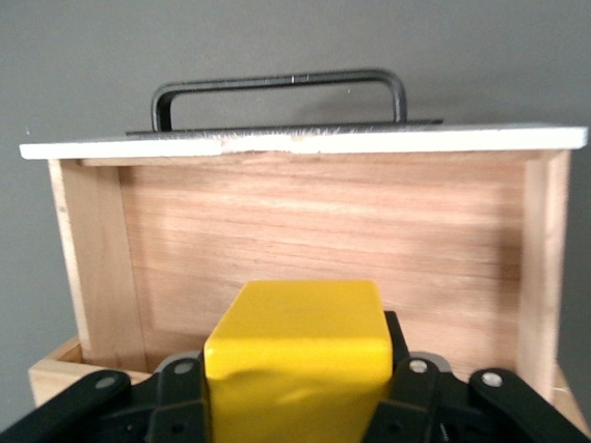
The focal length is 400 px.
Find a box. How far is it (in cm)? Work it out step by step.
Position in the image: (447, 215)
Edge pixels: (66, 259), (561, 272)
Apparent size = √((561 − 66)² + (272 − 259)²) = 495 px
Real size ≈ 31.4 cm
Distance from the camera = focal length × real size ÷ apparent size = 400 × 31.4 ÷ 495 = 25.4 cm
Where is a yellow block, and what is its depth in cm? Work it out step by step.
Position in the image: (299, 352)
Edge pixels: (205, 362), (391, 362)
Apparent size = 391 − 205 = 186 px
Real size ≈ 5.1 cm
Distance from the camera = focal length × real size ÷ apparent size = 400 × 5.1 ÷ 186 = 11.0 cm
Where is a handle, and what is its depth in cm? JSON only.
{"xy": [161, 108], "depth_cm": 25.6}
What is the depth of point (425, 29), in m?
0.347
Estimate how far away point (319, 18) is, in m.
0.362
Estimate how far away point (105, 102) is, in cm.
42.6
